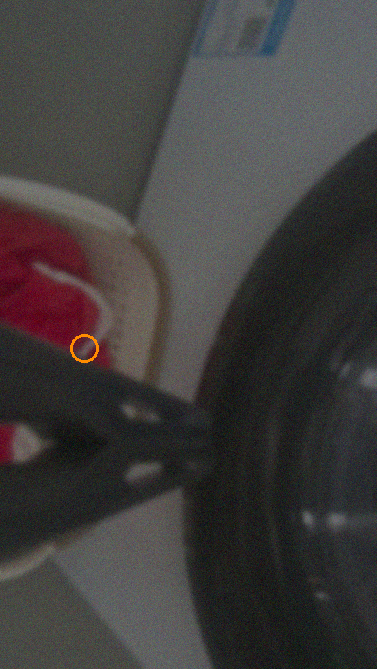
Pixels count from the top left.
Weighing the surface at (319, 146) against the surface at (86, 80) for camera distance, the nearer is the surface at (319, 146).
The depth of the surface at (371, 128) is 42.3 cm.
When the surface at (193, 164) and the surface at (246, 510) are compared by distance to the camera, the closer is the surface at (246, 510).
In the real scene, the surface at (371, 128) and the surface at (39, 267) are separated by 27.2 cm, point to point.
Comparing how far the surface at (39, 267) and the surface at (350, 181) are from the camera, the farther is the surface at (39, 267).
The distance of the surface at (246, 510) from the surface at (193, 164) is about 32.6 cm.
